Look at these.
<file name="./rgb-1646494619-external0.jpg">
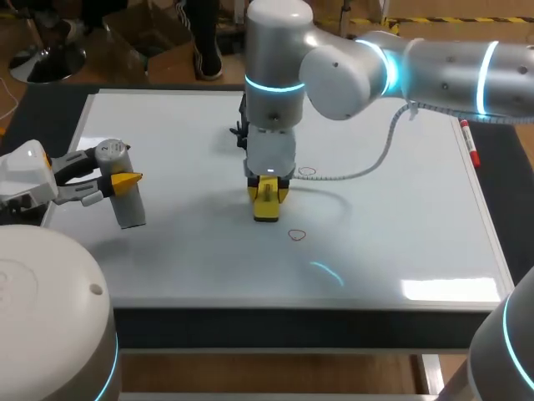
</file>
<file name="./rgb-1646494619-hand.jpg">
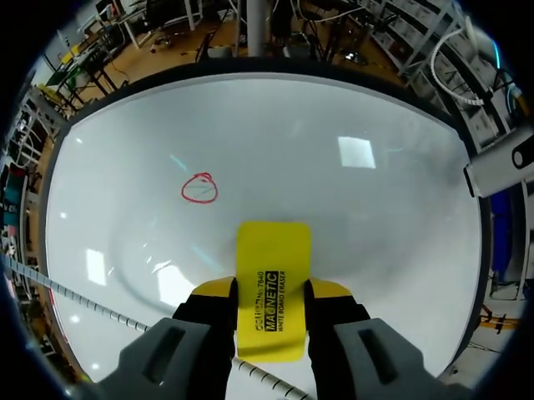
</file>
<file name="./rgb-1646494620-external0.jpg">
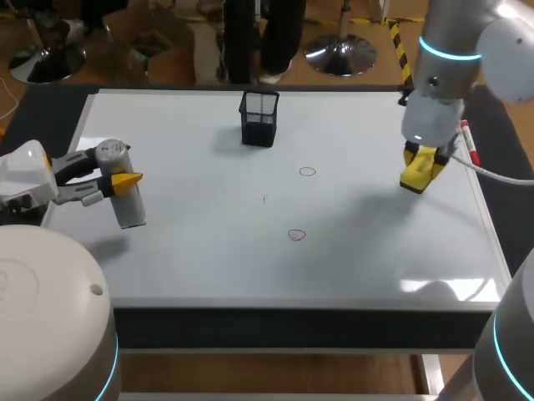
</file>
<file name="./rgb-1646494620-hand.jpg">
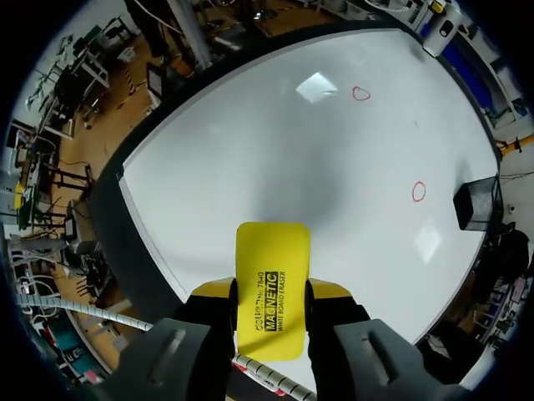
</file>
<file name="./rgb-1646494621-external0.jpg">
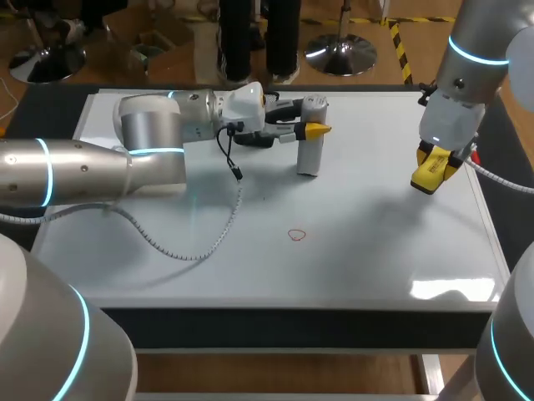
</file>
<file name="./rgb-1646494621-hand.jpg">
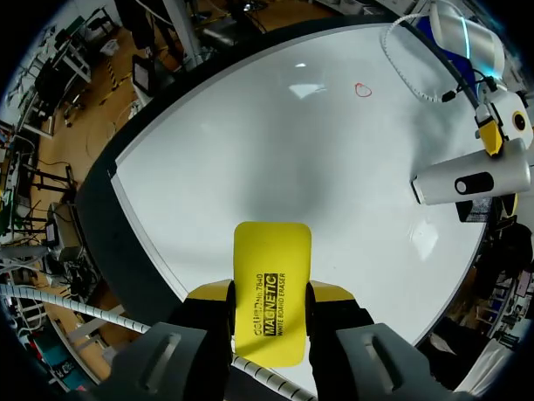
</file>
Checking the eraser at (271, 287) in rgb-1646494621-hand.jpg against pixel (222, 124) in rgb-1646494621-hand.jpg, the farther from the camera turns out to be pixel (222, 124) in rgb-1646494621-hand.jpg.
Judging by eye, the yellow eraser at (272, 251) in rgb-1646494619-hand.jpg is 10.1 centimetres from the camera.
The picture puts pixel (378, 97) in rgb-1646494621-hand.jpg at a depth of 22.0 centimetres.
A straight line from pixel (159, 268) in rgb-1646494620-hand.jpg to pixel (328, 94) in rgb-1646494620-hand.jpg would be 34.0 centimetres long.
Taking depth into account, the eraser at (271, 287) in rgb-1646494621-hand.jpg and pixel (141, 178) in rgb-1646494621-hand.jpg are 22.1 centimetres apart.
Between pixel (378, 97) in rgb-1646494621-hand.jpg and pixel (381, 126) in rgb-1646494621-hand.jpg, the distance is 5.7 centimetres.
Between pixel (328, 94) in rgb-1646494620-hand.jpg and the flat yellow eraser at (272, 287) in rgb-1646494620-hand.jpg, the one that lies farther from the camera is pixel (328, 94) in rgb-1646494620-hand.jpg.
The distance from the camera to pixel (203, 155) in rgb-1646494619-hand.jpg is 14.7 centimetres.
